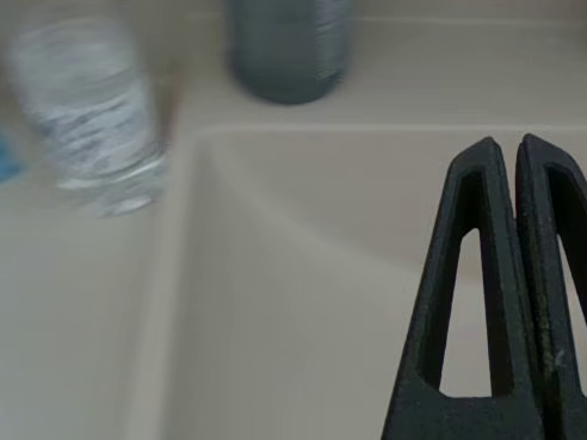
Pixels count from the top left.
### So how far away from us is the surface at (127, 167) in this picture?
About 464 mm.

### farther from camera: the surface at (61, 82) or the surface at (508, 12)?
The surface at (508, 12).

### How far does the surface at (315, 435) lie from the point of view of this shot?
About 426 mm.

